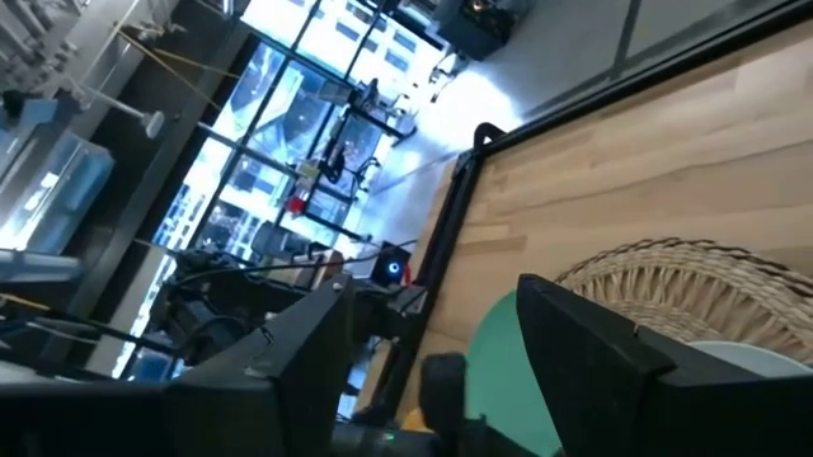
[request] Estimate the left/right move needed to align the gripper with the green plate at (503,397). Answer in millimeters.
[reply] right by 104 millimeters
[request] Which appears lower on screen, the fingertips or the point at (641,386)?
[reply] the point at (641,386)
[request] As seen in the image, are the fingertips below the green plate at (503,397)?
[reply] no
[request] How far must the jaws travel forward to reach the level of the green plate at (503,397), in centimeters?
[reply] 28.0 centimeters
